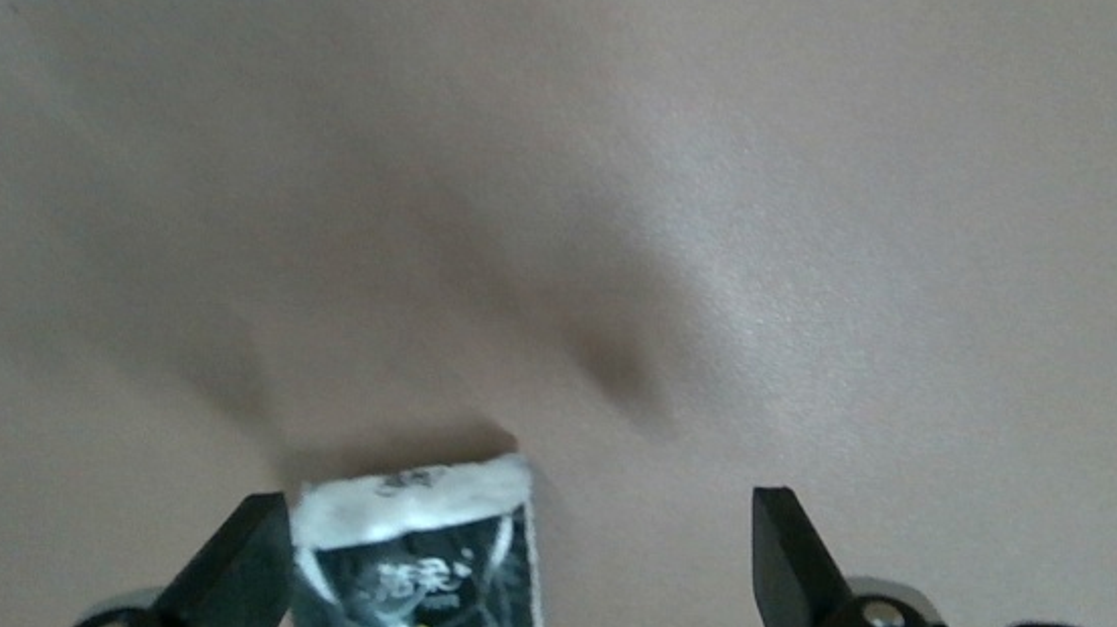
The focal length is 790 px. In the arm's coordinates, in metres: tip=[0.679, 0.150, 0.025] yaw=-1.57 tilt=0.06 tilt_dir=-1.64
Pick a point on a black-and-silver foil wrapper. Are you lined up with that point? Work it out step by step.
Black-and-silver foil wrapper: at (421, 581)
Spot straight below the gripper: (522, 494)
Offset right in the picture ~ -0.021 m
Offset up in the picture ~ -0.016 m
Picture right, in the arm's axes = (cos(yaw), sin(yaw)) = (cos(-1.57), sin(-1.57)) = (0.001, -1.000)
Picture up, in the arm's axes = (-sin(yaw), cos(yaw)) = (1.000, 0.001)
Move = offset right * picture right + offset up * picture up = -0.021 * (0.001, -1.000) + (-0.016) * (1.000, 0.001) = (-0.016, 0.021) m
Target = tip + move = (0.679, 0.150) + (-0.016, 0.021) = (0.663, 0.171) m
Distance to move = sqrt((-0.016)**2 + 0.021**2) = 0.026 m
Lined up (within 0.02 m)? 0.026 >= 0.02, so no
